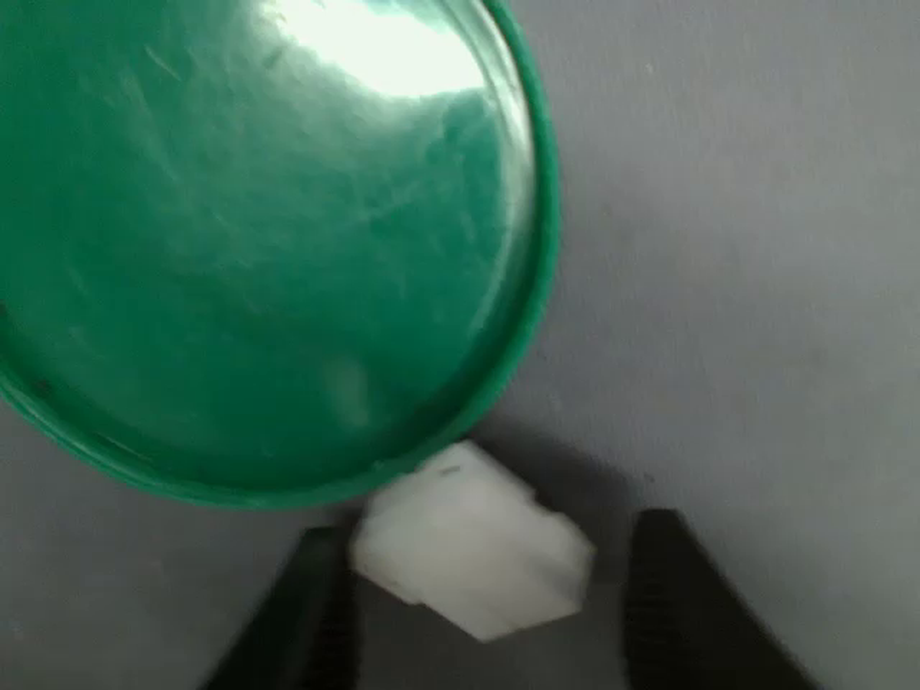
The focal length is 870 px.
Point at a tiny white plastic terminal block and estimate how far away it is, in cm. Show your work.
Pixel: (454, 539)
Endpoints: (389, 486), (554, 618)
Apparent size = √((554 - 389)² + (618 - 486)²) = 211 px
Physical size ≈ 2.9 cm
Depth = focal length × physical size / apparent size = 870 × 2.9 / 211 = 12.0 cm
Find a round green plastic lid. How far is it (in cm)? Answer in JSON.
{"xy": [279, 209], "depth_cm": 12.3}
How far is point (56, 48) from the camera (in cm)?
12.0
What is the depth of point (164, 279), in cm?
12.7
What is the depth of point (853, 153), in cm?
11.7
